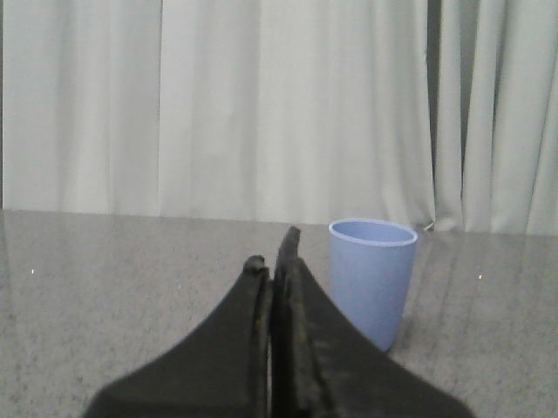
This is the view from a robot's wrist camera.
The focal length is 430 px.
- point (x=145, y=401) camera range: 5 centimetres
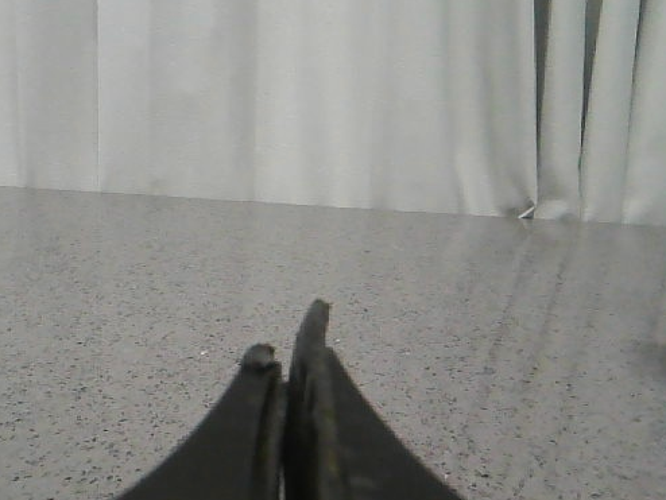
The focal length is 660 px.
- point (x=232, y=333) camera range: 42 centimetres
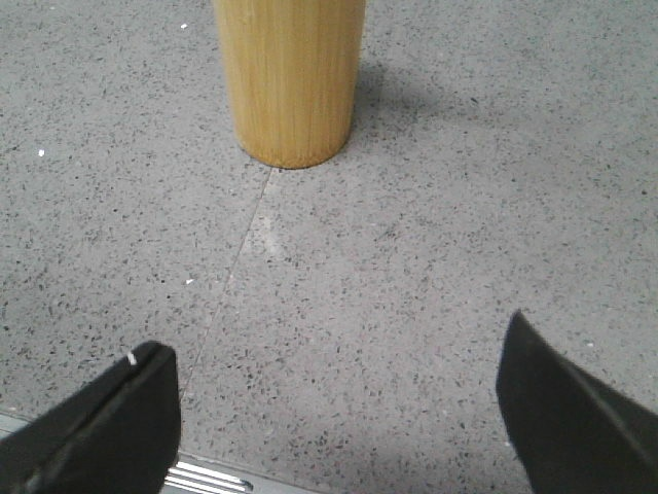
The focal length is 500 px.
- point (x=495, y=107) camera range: 37 centimetres
